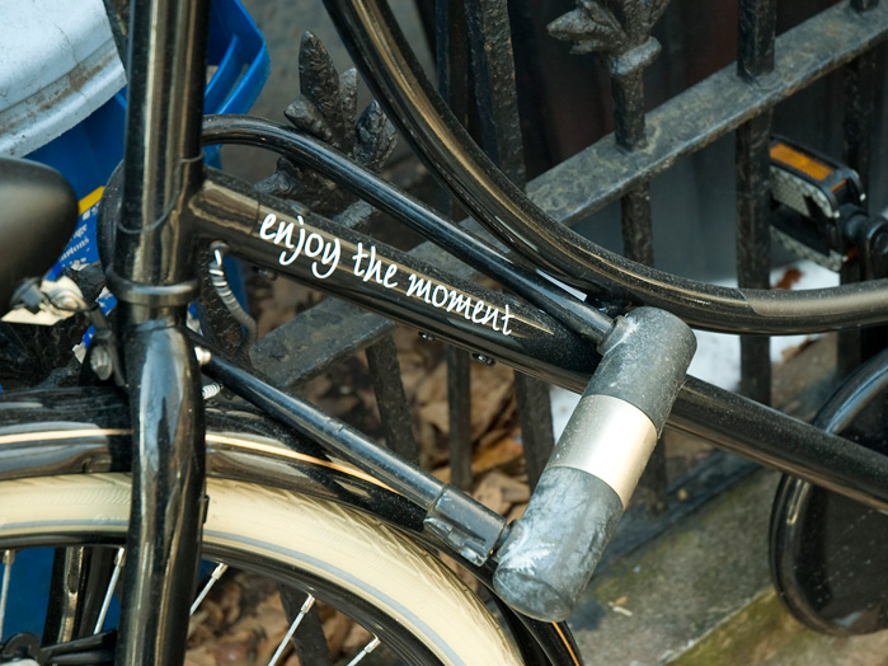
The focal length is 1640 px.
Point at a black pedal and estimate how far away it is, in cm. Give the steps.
Position in the image: (816, 205)
Edge pixels: (780, 137), (845, 263)
Apparent size = √((845 - 780)² + (263 - 137)²) = 142 px
True size ≈ 10.8 cm
Depth = focal length × true size / apparent size = 1640 × 10.8 / 142 = 124.7 cm
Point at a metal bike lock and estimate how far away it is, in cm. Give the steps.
Position in the image: (596, 465)
Edge pixels: (522, 613), (667, 313)
Apparent size = √((667 - 522)² + (613 - 313)²) = 333 px
True size ≈ 16.8 cm
Depth = focal length × true size / apparent size = 1640 × 16.8 / 333 = 82.7 cm
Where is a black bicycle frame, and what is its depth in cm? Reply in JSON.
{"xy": [544, 346], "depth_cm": 92.6}
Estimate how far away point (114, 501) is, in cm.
84.7
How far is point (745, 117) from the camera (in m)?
1.201
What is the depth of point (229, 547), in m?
0.887
